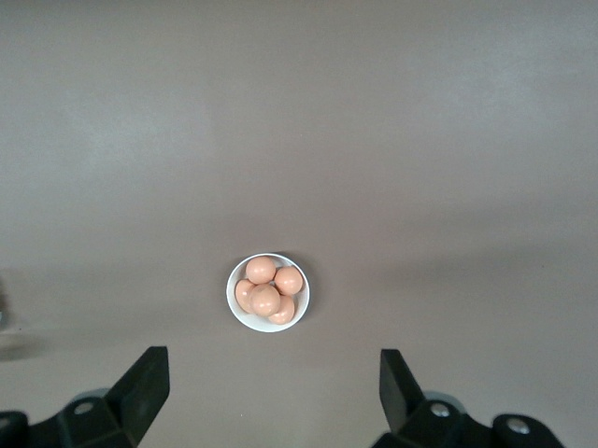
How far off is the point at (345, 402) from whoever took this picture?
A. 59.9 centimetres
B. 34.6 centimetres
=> A.
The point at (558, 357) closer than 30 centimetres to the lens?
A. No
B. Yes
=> A.
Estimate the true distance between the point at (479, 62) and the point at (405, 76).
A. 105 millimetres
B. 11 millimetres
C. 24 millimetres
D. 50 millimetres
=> A.
